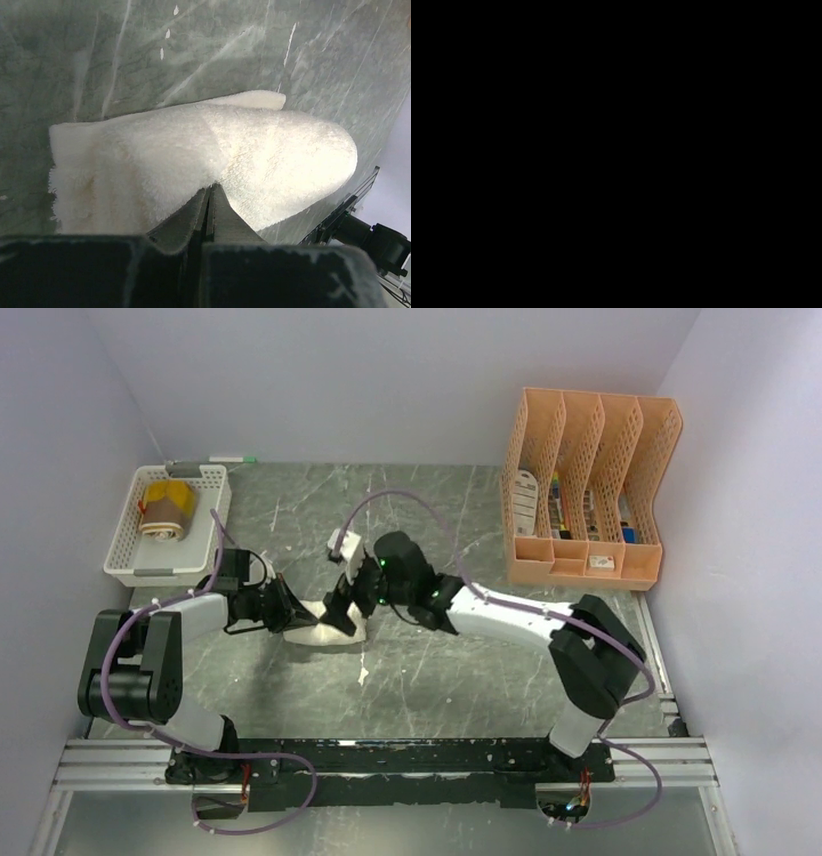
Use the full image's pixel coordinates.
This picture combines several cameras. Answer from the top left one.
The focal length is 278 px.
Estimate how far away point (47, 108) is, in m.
0.101
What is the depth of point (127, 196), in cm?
11.5
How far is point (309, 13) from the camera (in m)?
0.201
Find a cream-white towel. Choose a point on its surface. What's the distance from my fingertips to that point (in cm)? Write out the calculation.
Where the fingertips would meet: pixel (210, 188), depth ≈ 14.9 cm
Cream-white towel: pixel (259, 147), depth ≈ 14.4 cm
Ahead = object depth − fingertip depth = 14.4 − 14.9 = -0.5 cm
Right of the fingertips ≈ 2.6 cm
Down from the fingertips ≈ -2.2 cm
Total distance = √(ahead² + right² + down²) = √((-0.5)² + 2.6² + (-2.2)²) = 3.4 cm
